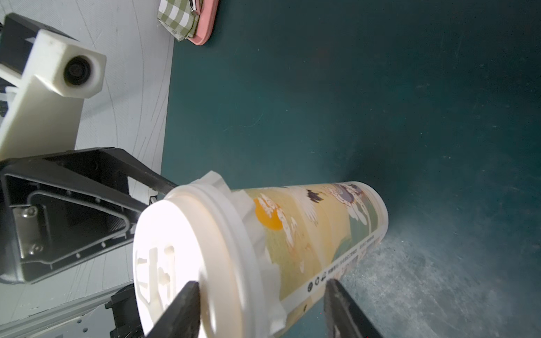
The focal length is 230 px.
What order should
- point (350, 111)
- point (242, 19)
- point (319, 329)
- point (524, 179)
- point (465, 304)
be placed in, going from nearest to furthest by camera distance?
point (524, 179)
point (465, 304)
point (350, 111)
point (319, 329)
point (242, 19)

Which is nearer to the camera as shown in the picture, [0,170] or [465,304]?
[0,170]

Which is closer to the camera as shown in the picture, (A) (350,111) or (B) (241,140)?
(A) (350,111)

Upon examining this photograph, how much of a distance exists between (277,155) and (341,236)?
17.3cm

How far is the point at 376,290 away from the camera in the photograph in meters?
0.227

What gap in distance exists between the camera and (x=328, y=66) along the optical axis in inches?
9.89

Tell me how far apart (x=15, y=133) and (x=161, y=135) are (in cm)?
50.7

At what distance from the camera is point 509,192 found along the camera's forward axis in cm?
16.6

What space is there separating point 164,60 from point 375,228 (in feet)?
1.893

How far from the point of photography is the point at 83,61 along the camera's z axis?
0.141 m

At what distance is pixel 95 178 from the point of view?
0.170 metres

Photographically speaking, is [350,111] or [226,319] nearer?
[226,319]

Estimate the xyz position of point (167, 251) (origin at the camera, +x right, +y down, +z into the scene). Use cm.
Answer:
(-4.5, 3.3, 10.0)

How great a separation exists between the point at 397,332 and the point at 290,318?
0.167 meters

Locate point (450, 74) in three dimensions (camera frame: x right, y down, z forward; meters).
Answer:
(0.134, -0.066, 0.183)

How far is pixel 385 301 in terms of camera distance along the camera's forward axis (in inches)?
8.70

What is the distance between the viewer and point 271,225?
0.105 meters

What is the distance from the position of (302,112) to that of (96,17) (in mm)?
479

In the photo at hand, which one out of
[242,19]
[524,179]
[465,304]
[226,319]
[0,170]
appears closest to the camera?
[226,319]

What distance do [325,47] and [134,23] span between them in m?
0.462

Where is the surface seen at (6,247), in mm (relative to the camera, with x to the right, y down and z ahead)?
(-138, 38, 113)

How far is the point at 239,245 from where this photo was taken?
88 millimetres

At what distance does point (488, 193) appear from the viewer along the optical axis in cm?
17.3
